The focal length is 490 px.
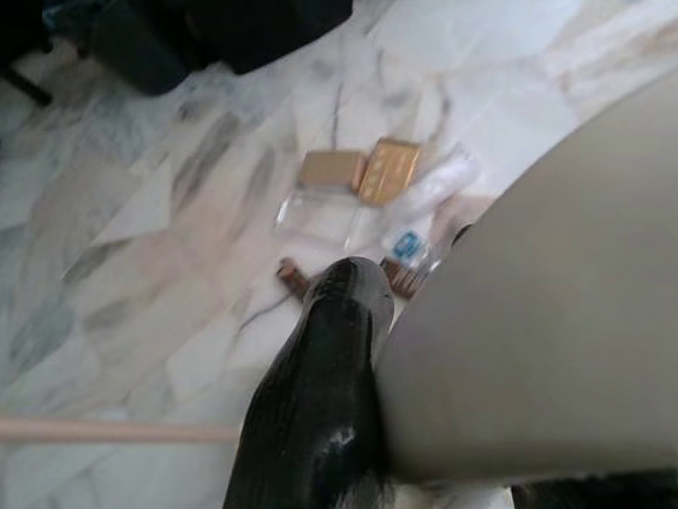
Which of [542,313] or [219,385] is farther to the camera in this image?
[219,385]

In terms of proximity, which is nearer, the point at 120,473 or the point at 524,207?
the point at 524,207

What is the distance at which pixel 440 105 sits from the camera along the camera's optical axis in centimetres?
93.1

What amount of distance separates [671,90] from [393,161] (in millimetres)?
856

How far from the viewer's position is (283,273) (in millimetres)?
911

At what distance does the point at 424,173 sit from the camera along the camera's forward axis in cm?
89.3

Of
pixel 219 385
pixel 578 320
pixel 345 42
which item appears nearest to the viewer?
pixel 578 320

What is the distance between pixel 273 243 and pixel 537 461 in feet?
3.02

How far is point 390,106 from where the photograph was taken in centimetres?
97.6

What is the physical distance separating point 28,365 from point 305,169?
823 millimetres

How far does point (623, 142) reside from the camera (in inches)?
2.59

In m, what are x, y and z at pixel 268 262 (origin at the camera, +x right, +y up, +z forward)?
(-0.140, -0.017, 0.963)

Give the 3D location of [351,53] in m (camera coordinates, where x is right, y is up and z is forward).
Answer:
(0.028, 0.446, 1.064)

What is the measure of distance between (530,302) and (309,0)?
1.11 metres

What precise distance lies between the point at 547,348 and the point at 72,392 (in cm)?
119.8

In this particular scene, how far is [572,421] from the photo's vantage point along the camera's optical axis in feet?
0.21

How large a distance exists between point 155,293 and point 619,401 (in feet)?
3.55

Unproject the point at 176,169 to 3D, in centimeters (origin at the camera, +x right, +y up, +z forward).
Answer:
(-39.3, 20.6, 116.5)

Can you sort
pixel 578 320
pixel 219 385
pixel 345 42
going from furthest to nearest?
pixel 345 42, pixel 219 385, pixel 578 320

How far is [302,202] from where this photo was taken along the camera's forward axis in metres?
0.98

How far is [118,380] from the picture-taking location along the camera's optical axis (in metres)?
1.00

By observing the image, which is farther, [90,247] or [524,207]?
[90,247]

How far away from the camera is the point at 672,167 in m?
0.06
